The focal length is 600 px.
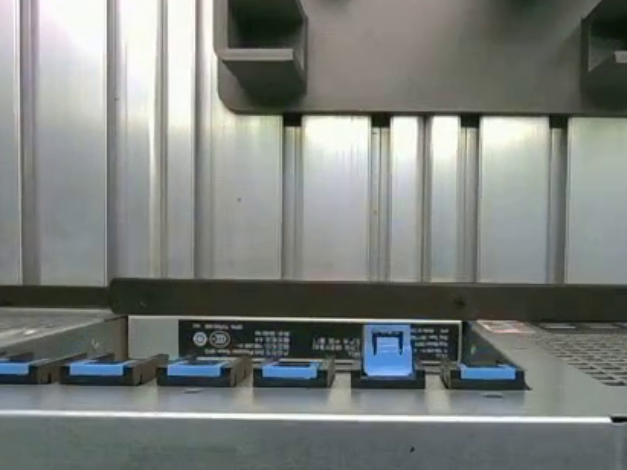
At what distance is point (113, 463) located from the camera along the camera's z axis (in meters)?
0.105

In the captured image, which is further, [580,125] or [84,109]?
[84,109]

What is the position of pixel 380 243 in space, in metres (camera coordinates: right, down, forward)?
(0.031, 0.004, 0.272)

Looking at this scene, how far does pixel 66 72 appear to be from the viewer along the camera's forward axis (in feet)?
0.951

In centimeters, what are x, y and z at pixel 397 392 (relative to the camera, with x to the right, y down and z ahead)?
(1.7, 3.2, 11.8)

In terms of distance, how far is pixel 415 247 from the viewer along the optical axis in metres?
0.269

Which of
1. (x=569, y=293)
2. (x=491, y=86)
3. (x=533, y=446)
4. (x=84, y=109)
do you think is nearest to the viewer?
(x=533, y=446)

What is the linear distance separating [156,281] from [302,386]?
6.20 inches

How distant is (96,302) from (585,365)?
213 millimetres

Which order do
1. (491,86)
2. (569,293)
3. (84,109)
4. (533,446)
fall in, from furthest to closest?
(84,109) → (491,86) → (569,293) → (533,446)

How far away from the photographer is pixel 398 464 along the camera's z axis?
0.099m

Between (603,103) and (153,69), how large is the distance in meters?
0.202

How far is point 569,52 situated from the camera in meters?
0.260

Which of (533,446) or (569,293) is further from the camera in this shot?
(569,293)

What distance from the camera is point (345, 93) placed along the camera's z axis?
27.2cm

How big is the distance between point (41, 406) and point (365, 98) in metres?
0.197

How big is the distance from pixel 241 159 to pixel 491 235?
0.388 feet

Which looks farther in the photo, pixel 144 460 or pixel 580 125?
pixel 580 125

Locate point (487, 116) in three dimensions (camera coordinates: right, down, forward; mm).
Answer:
(78, -53, 267)

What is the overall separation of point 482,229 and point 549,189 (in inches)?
1.39

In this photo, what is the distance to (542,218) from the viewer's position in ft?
0.861

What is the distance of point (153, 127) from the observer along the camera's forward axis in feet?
0.936

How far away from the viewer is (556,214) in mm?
262
